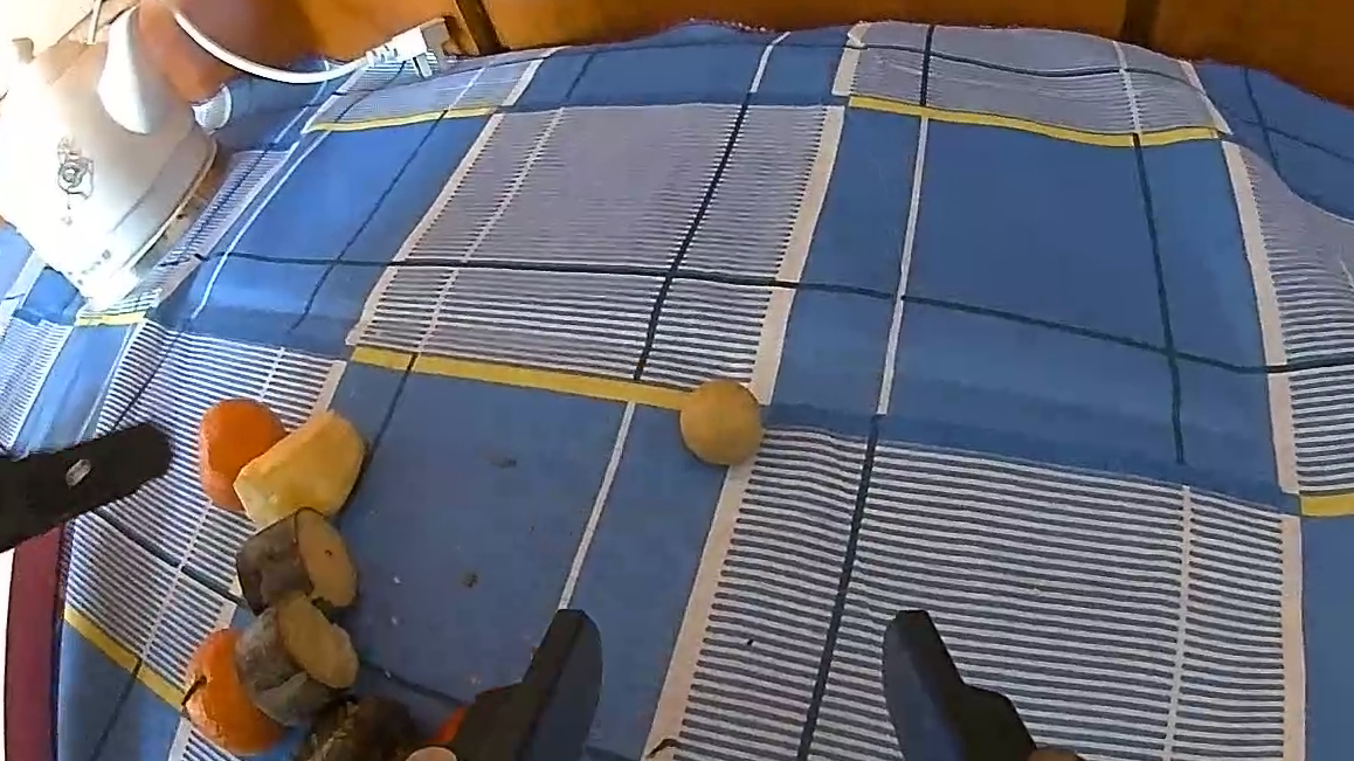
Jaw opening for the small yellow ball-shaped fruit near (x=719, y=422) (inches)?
0.9 in
